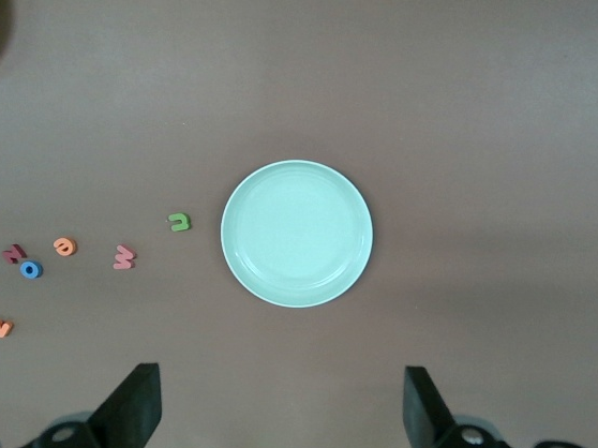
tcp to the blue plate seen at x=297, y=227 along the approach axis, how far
Around 40.0 cm.
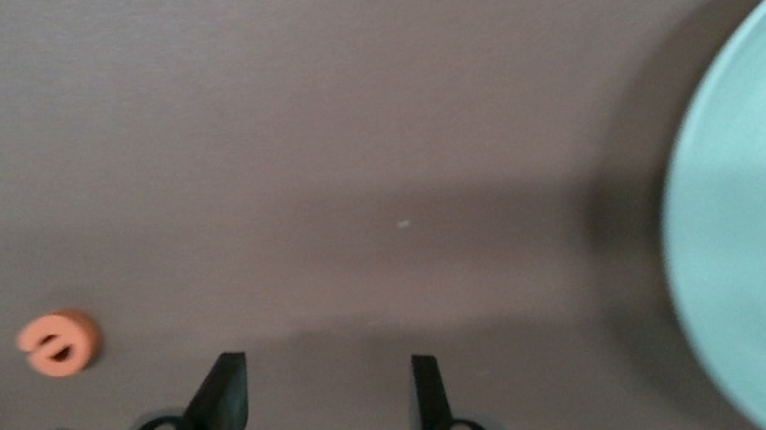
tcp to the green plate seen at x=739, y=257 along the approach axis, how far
Around 4.4 cm.
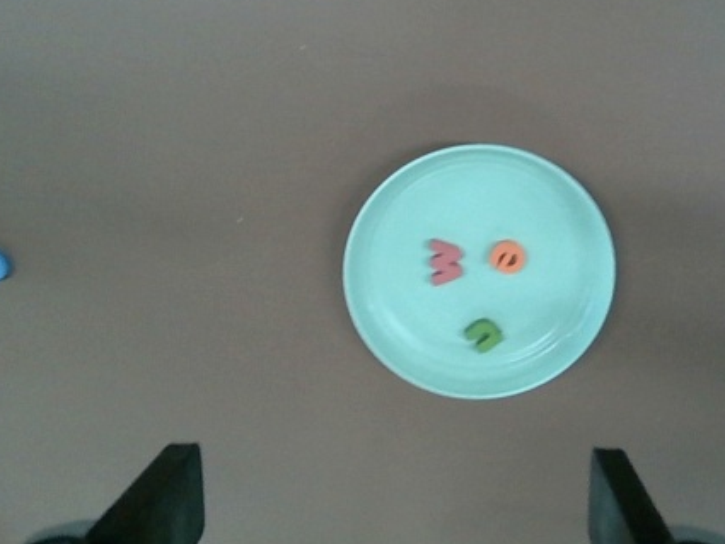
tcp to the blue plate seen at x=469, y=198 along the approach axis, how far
Around 33.0 cm.
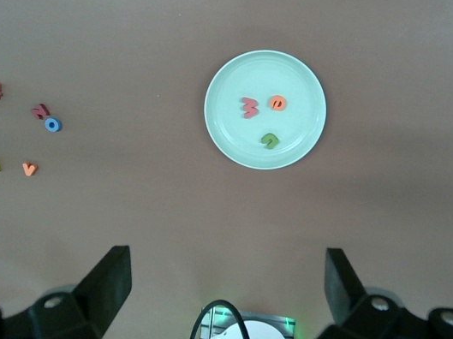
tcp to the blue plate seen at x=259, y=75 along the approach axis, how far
Around 39.5 cm.
